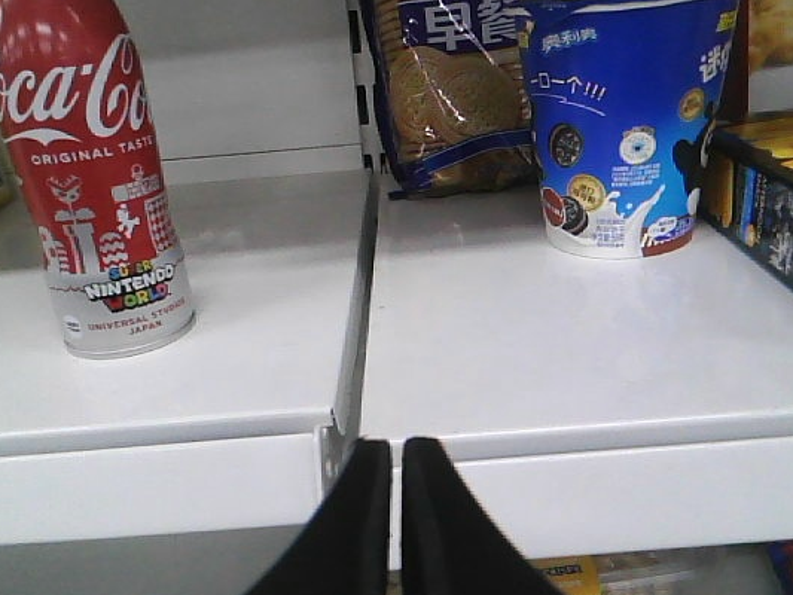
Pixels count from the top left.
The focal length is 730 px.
1. Do you agree or disagree: the gripper isn't to the left of the coke in the wrist camera image.
Agree.
2. To get the coke out of the picture by the shortest sideways route, do I slide it left or right?
Left.
